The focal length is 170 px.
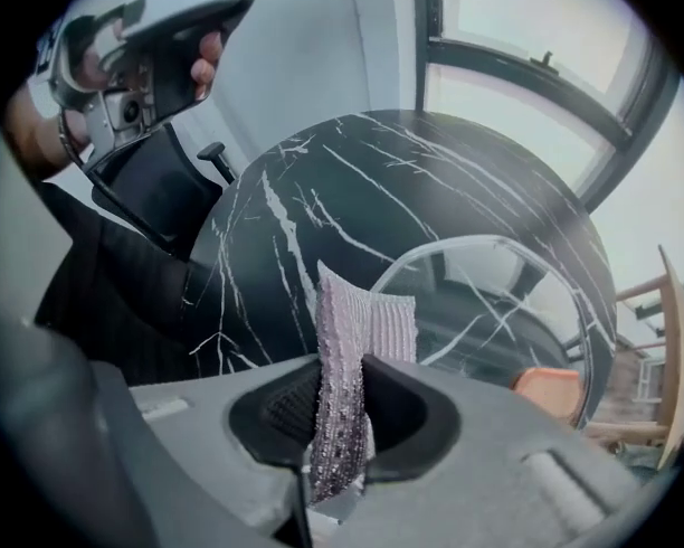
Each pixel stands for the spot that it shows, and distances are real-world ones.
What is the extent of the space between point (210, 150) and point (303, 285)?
2.200 ft

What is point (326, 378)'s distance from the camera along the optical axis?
80mm

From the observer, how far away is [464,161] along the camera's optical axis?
0.701 feet

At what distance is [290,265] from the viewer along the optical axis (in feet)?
0.65

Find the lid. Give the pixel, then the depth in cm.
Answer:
(482, 309), 13.3 cm

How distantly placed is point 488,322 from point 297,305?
196 millimetres

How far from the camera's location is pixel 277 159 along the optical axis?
323 mm

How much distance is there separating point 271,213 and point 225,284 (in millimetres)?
129

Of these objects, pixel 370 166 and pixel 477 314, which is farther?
pixel 370 166

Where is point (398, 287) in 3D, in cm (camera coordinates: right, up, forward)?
(5.6, -1.4, 16.0)

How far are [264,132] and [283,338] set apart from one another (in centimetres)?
86.5

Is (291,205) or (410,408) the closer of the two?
(410,408)

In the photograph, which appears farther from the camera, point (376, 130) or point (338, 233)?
point (376, 130)

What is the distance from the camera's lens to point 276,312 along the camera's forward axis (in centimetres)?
18.0

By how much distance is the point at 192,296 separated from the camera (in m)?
0.22

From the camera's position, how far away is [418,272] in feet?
0.53

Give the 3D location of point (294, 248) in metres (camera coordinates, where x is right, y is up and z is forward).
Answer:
(-0.060, 0.032, 0.208)

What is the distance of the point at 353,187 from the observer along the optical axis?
0.23 metres
